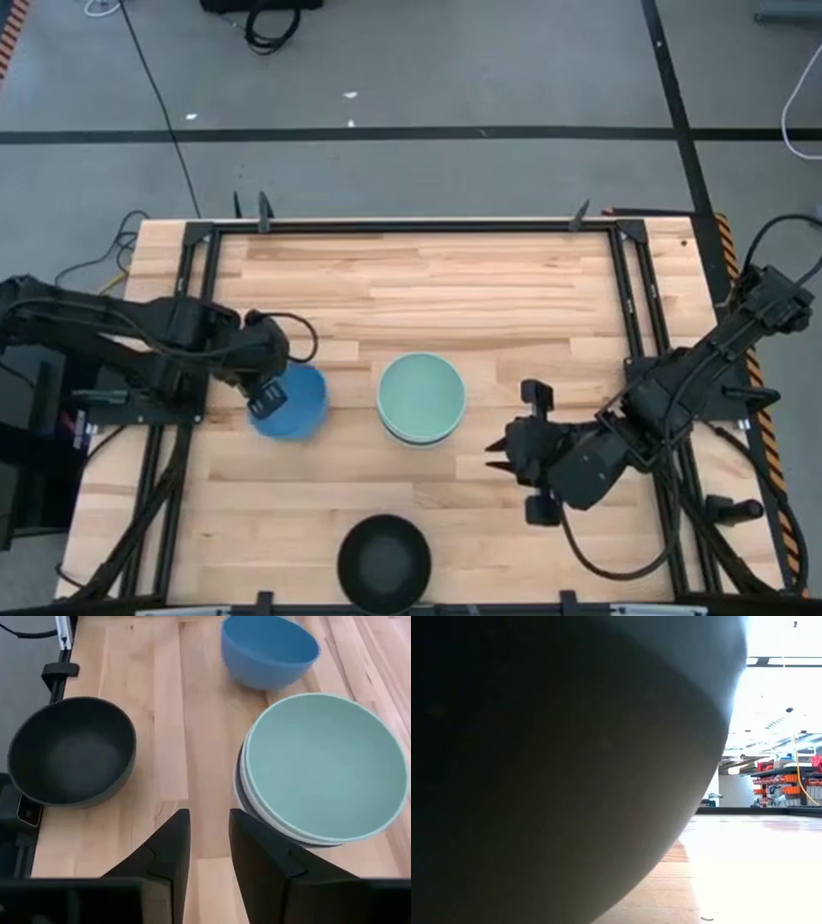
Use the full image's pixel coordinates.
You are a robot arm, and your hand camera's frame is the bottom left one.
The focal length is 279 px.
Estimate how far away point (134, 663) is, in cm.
48.5
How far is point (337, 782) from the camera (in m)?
0.29
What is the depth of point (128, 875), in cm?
5.8
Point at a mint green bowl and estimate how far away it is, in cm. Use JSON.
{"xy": [326, 766], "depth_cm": 30.1}
